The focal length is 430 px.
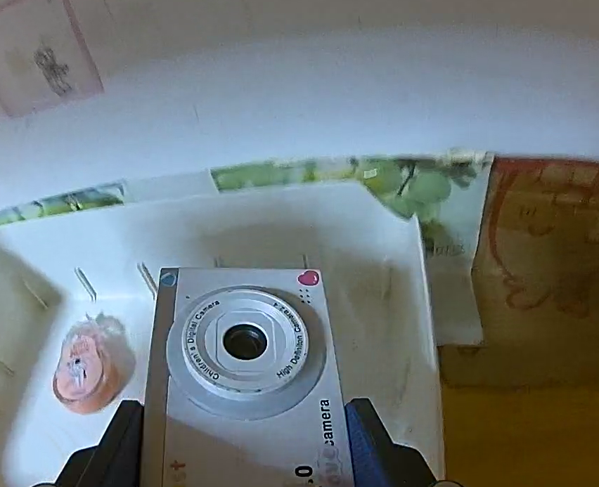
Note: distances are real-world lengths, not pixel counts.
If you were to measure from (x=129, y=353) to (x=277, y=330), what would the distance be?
0.202 meters

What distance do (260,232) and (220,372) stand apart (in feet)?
0.529

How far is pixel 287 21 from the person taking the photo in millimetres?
181

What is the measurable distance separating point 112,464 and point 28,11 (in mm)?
217

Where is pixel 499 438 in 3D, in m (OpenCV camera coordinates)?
(0.116, 0.104, 0.207)

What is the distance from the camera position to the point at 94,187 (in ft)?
0.833

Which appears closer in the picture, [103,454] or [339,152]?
[103,454]

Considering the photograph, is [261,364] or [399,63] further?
[399,63]

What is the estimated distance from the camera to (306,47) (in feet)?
0.623

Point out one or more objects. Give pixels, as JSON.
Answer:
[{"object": "white plastic bin", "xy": [408, 362]}]

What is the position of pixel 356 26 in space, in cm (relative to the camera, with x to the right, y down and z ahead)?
(2.8, -10.0, 18.0)

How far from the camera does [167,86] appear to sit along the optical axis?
206mm

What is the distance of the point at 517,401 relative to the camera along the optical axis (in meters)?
0.220

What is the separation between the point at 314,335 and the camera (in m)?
0.124

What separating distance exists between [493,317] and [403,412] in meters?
0.093

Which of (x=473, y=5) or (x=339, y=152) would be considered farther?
(x=339, y=152)

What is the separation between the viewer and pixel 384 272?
27.3 cm

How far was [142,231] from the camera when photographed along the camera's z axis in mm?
272
